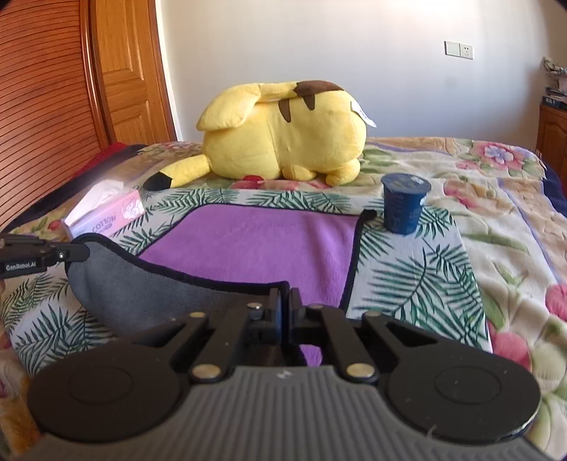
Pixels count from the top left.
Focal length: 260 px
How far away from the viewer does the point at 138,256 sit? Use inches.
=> 13.0 in.
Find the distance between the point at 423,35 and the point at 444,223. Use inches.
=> 51.6 in.
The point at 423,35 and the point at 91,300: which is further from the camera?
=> The point at 423,35.
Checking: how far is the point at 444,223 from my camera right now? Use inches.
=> 13.3 in.
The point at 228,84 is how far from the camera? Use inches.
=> 58.9 in.
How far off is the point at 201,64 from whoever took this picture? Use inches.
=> 57.3 in.
